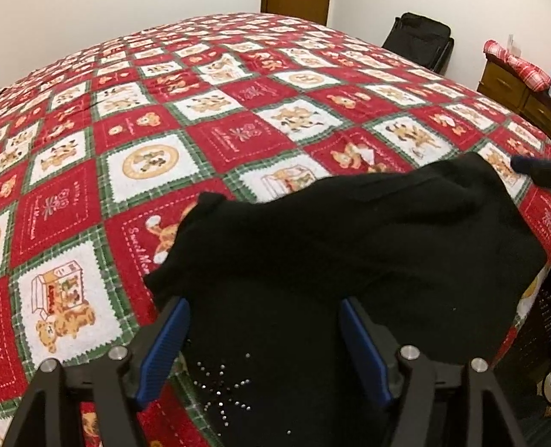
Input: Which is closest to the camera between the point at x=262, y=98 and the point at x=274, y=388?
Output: The point at x=274, y=388
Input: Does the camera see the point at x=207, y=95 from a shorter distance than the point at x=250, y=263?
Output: No
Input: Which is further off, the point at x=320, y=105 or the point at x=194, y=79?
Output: The point at x=194, y=79
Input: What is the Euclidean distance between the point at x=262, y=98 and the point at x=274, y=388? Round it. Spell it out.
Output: Thirteen inches
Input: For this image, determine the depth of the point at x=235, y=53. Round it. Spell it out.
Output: Eighteen inches
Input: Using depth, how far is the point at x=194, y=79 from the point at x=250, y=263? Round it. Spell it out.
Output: Fifteen inches
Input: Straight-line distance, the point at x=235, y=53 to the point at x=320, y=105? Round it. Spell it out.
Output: Eleven inches
